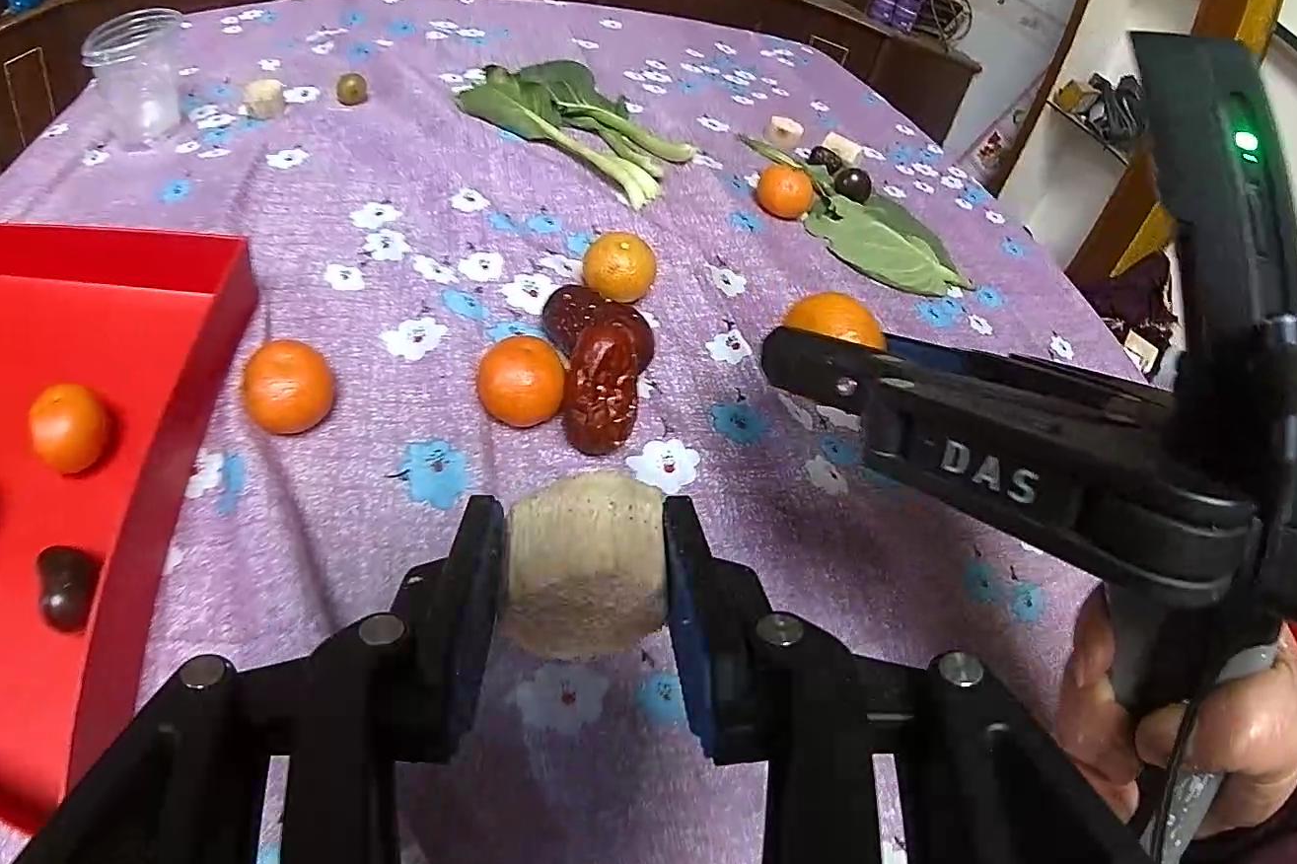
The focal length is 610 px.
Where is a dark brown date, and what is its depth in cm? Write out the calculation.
Pixel: (602, 378)
Opposite edges: (594, 455), (609, 324)
Size in pixels = √((609 − 594)² + (455 − 324)²) = 132 px
Physical size ≈ 4.6 cm
Depth = focal length × physical size ÷ size in pixels = 610 × 4.6 ÷ 132 = 21.3 cm
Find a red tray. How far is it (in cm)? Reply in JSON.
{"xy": [130, 311], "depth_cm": 22.0}
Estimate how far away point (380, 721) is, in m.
0.065
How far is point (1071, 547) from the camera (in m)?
0.073
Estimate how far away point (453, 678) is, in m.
0.074
